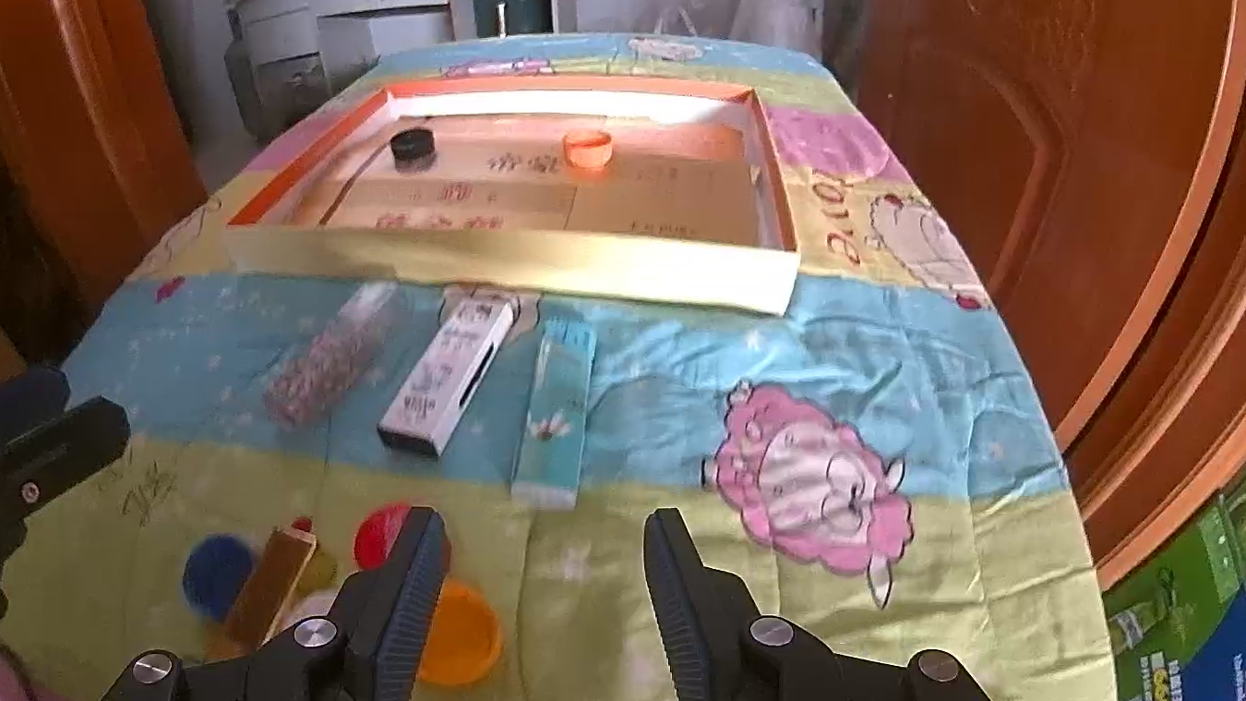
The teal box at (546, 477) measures 2.0 cm across.
